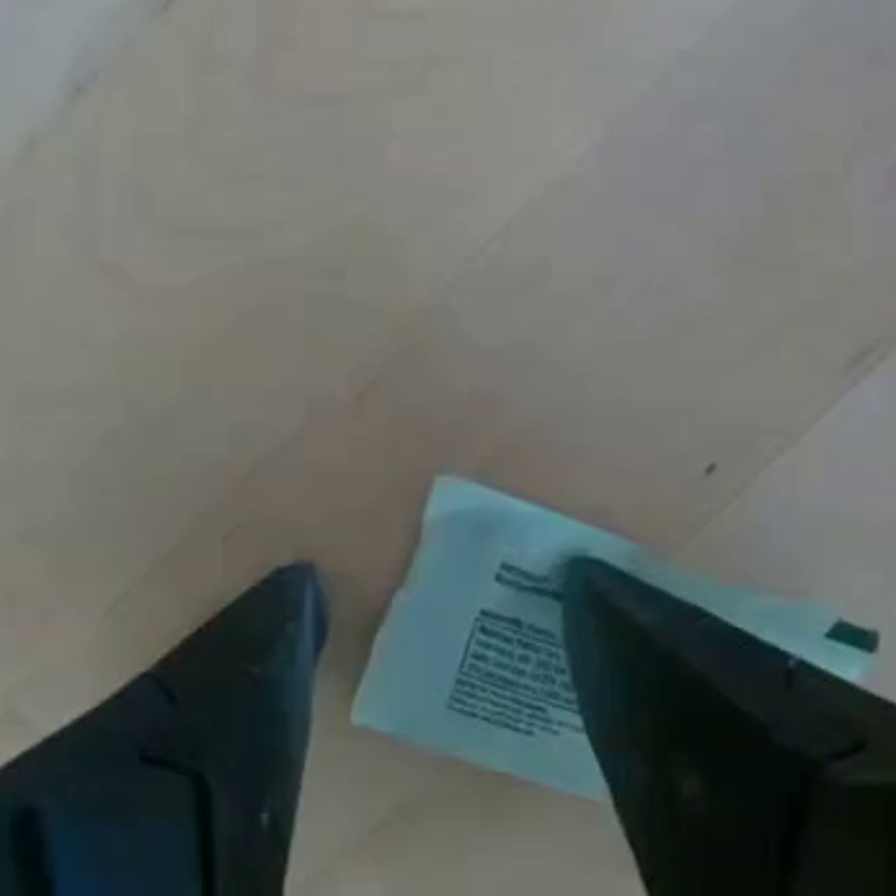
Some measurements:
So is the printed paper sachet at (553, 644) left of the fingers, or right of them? right
